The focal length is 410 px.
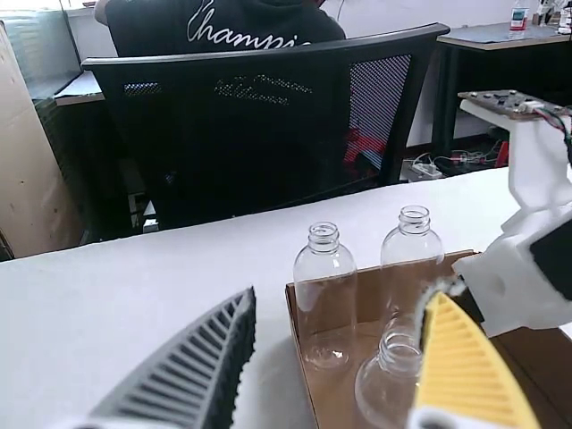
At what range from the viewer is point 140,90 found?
0.601 meters

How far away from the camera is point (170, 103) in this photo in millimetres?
609
